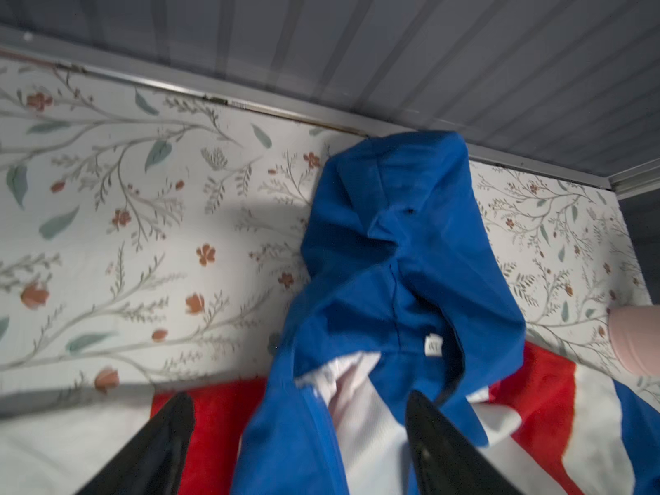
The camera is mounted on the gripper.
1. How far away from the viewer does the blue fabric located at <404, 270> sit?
27.1 cm
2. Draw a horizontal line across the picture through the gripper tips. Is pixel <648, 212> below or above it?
above
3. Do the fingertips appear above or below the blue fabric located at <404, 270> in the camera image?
below
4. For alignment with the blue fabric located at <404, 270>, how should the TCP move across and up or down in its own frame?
10.6 cm to the right; 5.4 cm down
